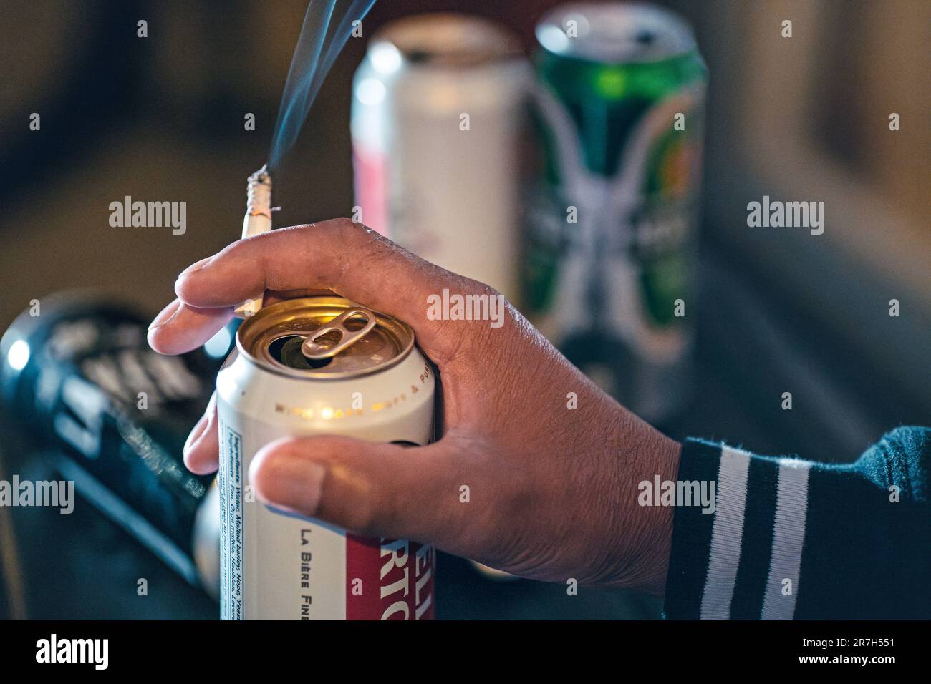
Let me know the length of the white cigarette paper. Roughly is fine. Reply in plain English.
Answer: around 5 centimeters
how far away is the white cigarette paper located at x=256, y=222 from the beer can located at x=317, y=399
Roughly is fine. Reply in plain English.
Answer: Best guess: 10 centimeters.
Am I right that the beer can located at x=317, y=399 is wider than 4.6 centimeters?
Answer: Yes.
What gripper opening do I need for the white cigarette paper? Roughly is fine. Reply in plain English.
Answer: I'd say 1 centimeter.
